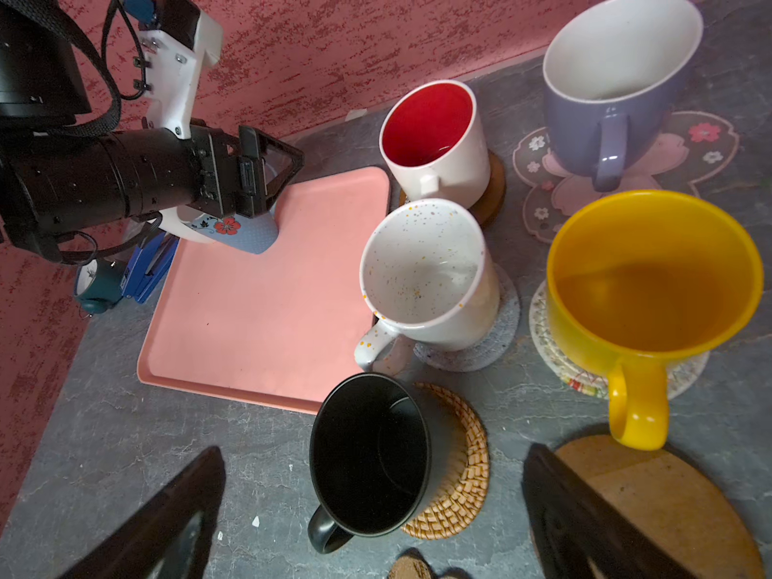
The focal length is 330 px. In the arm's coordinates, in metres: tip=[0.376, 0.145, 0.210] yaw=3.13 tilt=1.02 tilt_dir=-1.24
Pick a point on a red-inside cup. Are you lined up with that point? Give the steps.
Red-inside cup: pixel (433, 135)
Spot straight below the gripper: (486, 459)
Error right in the image: about 0.004 m
Error up in the image: about 0.262 m
Image right, in the arm's axes = (cos(yaw), sin(yaw)) = (cos(3.13), sin(3.13)) = (-1.000, 0.012)
Image up, in the arm's axes = (-sin(yaw), cos(yaw)) = (-0.012, -1.000)
Move = error right * image right + error up * image up = 0.004 * (-1.000, 0.012) + 0.262 * (-0.012, -1.000) = (-0.007, -0.262) m
New position = tip + move = (0.376, 0.145) + (-0.007, -0.262) = (0.369, -0.117) m
Length of the move = sqrt((-0.007)^2 + (-0.262)^2) = 0.262 m
Lined up (within 0.02 m)? 0.262 >= 0.02, so no
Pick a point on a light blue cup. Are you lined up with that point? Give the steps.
Light blue cup: pixel (242, 233)
Spot straight below the gripper: (486, 459)
Error right in the image: about -0.238 m
Error up in the image: about 0.231 m
Image right, in the arm's axes = (cos(yaw), sin(yaw)) = (cos(3.13), sin(3.13)) = (-1.000, 0.012)
Image up, in the arm's axes = (-sin(yaw), cos(yaw)) = (-0.012, -1.000)
Move = error right * image right + error up * image up = -0.238 * (-1.000, 0.012) + 0.231 * (-0.012, -1.000) = (0.235, -0.234) m
New position = tip + move = (0.376, 0.145) + (0.235, -0.234) = (0.611, -0.089) m
Length of the move = sqrt(0.235^2 + (-0.234)^2) = 0.332 m
Lined up (within 0.02 m)? 0.332 >= 0.02, so no
